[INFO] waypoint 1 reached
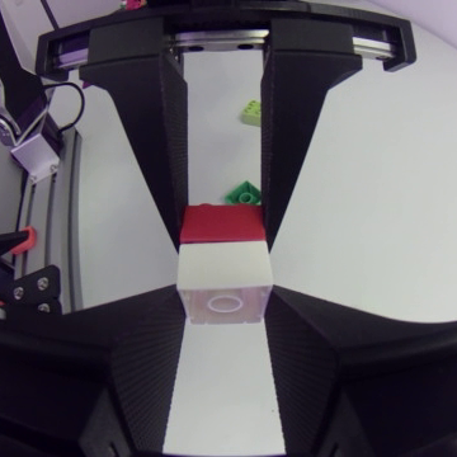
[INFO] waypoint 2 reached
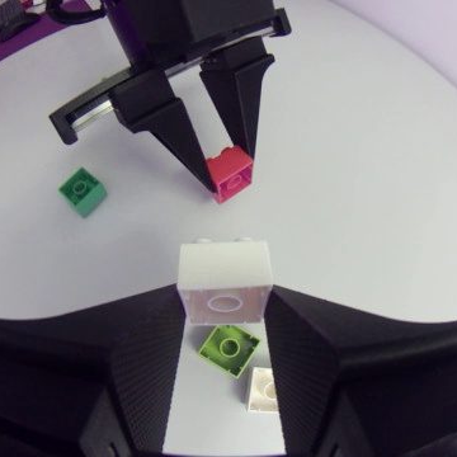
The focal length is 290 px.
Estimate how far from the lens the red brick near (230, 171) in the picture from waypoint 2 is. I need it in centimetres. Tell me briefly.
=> Somewhere near 19.5 centimetres.
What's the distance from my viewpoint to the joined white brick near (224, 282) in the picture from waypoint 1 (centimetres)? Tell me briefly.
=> Somewhere near 10.2 centimetres.
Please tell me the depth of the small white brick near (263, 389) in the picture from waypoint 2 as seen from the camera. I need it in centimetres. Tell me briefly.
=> About 16.3 centimetres.
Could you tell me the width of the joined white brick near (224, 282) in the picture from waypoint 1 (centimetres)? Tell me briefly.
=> Maybe 3.4 centimetres.
